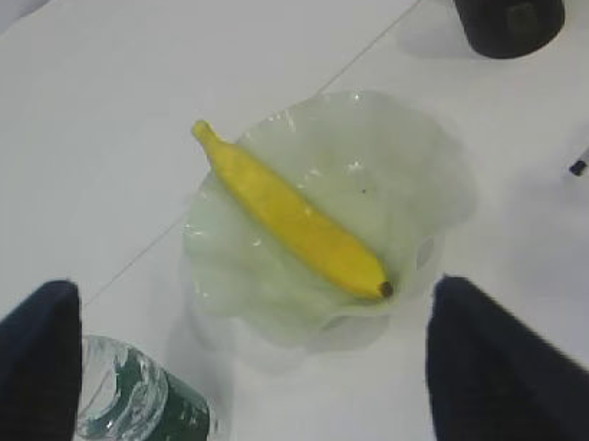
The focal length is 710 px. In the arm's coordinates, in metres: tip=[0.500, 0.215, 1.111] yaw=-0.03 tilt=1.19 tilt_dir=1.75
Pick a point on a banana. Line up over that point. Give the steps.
Banana: at (289, 211)
Where the gripper would land: below the picture
Offset right in the picture: about -0.117 m
Offset up in the picture: about 0.290 m
Picture right, in the arm's axes = (cos(yaw), sin(yaw)) = (cos(-0.03), sin(-0.03)) = (1.000, -0.030)
Picture up, in the arm's axes = (-sin(yaw), cos(yaw)) = (0.030, 1.000)
Move = offset right * picture right + offset up * picture up = -0.117 * (1.000, -0.030) + 0.290 * (0.030, 1.000) = (-0.108, 0.294) m
Target = tip + move = (0.500, 0.215) + (-0.108, 0.294) = (0.392, 0.509) m
Length of the move = sqrt((-0.108)^2 + 0.294^2) = 0.313 m
Already lined up (within 0.02 m)? 0.313 >= 0.02, so no
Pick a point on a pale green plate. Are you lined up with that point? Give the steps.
Pale green plate: at (410, 160)
Where the gripper would land: below the picture
Offset right in the picture: about -0.017 m
Offset up in the picture: about 0.313 m
Picture right, in the arm's axes = (cos(yaw), sin(yaw)) = (cos(-0.03), sin(-0.03)) = (1.000, -0.030)
Picture up, in the arm's axes = (-sin(yaw), cos(yaw)) = (0.030, 1.000)
Move = offset right * picture right + offset up * picture up = -0.017 * (1.000, -0.030) + 0.313 * (0.030, 1.000) = (-0.008, 0.314) m
Target = tip + move = (0.500, 0.215) + (-0.008, 0.314) = (0.492, 0.529) m
Length of the move = sqrt((-0.008)^2 + 0.314^2) = 0.314 m
Lined up (within 0.02 m)? 0.314 >= 0.02, so no
